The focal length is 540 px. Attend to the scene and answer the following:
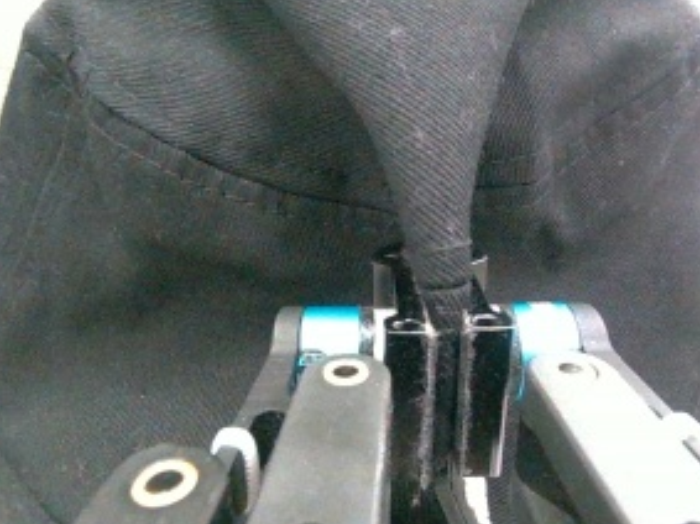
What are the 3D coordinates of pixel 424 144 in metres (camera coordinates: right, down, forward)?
(0.012, -0.019, 0.087)

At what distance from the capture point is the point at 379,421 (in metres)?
0.064

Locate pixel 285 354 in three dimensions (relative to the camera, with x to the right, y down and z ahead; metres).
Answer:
(-0.010, 0.015, 0.085)

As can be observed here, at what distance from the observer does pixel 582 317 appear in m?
0.087

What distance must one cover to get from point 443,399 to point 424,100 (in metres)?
0.049

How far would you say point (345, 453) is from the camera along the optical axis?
0.059 meters

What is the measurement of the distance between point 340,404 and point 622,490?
33 millimetres

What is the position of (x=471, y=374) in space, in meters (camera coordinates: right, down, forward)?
(0.020, 0.018, 0.086)

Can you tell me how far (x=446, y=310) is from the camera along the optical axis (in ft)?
0.291

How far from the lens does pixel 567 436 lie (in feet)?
0.202

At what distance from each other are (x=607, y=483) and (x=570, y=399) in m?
0.014

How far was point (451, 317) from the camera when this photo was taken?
8.8 cm

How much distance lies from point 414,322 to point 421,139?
3.0 cm

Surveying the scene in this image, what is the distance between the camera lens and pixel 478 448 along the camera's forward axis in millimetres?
90

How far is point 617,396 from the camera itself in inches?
2.65

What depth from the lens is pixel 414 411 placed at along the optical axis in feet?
0.282
